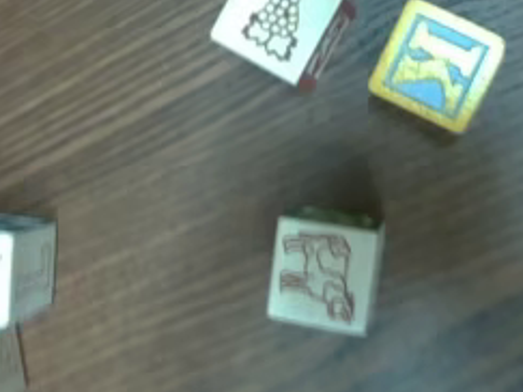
### The yellow block located at (440,57): how wide?
0.031 metres or so.

### How far does the camera sit from the yellow block located at (440,57)?
Roughly 0.197 metres.

